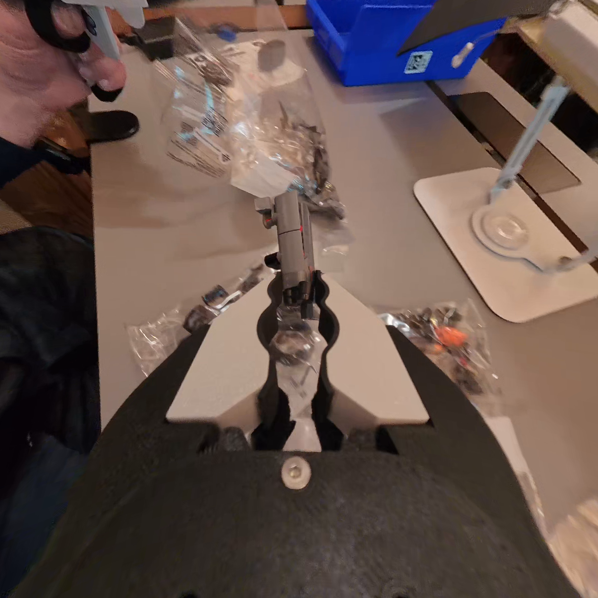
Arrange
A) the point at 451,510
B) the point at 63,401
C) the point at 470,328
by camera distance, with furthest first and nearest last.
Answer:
the point at 63,401 > the point at 470,328 > the point at 451,510

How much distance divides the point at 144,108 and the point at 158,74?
0.129 meters

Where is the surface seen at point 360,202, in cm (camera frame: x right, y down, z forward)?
(8.4, -13.2, 34.2)

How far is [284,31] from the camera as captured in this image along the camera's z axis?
316 mm

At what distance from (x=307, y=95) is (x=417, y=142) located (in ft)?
0.627

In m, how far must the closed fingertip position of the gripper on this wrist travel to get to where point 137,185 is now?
0.299

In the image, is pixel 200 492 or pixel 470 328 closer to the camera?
pixel 200 492

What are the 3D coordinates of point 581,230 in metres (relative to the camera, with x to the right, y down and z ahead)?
(0.398, -0.097, 0.354)

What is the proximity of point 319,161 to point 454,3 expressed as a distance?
0.261 metres

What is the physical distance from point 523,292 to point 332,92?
1.429 feet

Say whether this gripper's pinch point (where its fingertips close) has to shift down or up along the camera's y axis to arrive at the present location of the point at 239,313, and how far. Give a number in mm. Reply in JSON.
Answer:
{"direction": "down", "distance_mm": 20}

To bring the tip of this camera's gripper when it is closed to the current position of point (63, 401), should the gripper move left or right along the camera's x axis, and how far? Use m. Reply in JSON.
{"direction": "left", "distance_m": 0.290}

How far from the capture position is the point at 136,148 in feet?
1.144

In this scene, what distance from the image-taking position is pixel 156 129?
36.8 centimetres

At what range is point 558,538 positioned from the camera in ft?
0.668

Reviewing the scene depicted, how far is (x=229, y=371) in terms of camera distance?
0.247 feet

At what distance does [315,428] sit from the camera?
0.223 m

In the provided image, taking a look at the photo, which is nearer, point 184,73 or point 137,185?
point 184,73

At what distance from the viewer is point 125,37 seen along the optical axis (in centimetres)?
44.2

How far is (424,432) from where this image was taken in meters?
0.060

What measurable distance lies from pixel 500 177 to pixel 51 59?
0.522 meters

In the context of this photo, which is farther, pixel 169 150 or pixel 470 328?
pixel 169 150

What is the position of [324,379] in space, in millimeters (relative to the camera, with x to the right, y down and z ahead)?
(8, 25, 76)

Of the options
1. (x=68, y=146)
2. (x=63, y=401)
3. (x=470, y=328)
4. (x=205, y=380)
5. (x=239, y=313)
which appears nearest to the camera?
(x=205, y=380)

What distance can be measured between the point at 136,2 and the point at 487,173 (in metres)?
0.453

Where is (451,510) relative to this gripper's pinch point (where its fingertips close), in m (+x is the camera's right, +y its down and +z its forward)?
(0.027, 0.052, -0.108)

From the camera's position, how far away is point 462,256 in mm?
313
